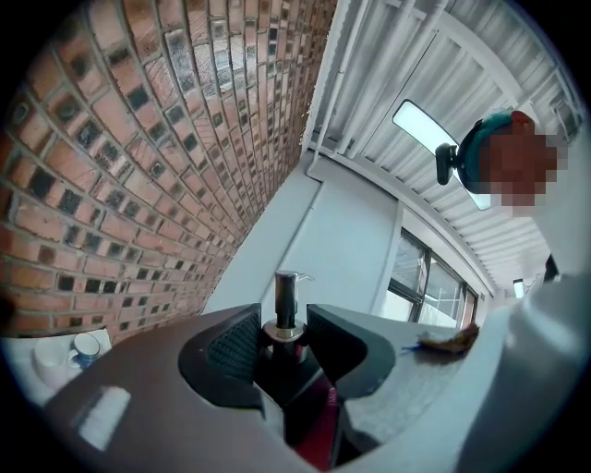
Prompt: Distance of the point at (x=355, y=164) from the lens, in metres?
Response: 1.409

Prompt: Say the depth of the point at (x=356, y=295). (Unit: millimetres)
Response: 1132

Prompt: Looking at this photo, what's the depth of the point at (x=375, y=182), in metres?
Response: 1.467

